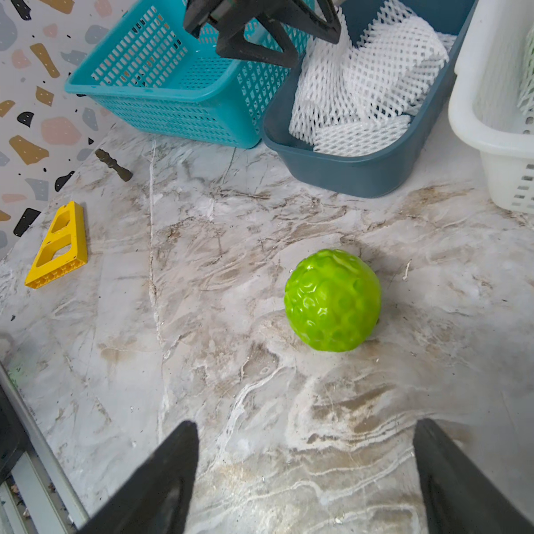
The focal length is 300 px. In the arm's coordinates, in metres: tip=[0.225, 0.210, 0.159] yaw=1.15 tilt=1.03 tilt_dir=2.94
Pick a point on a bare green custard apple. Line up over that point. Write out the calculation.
Bare green custard apple: pixel (332, 300)
Where the gripper would land: (377, 447)
Error right in the picture ≈ -0.011 m
Error up in the picture ≈ 0.079 m
Picture right, in the arm's axes = (cos(yaw), sin(yaw)) = (cos(1.15), sin(1.15)) = (0.408, 0.913)
Picture up, in the arm's axes = (-sin(yaw), cos(yaw)) = (-0.913, 0.408)
Move = error right × picture right + error up × picture up = -0.011 × (0.408, 0.913) + 0.079 × (-0.913, 0.408) = (-0.077, 0.022) m
Target = tip + move = (0.225, 0.210) + (-0.077, 0.022) = (0.148, 0.232) m
Length of the move = √((-0.077)² + 0.022²) = 0.080 m
Lined up already (within 0.02 m)? 0.080 ≥ 0.02, so no
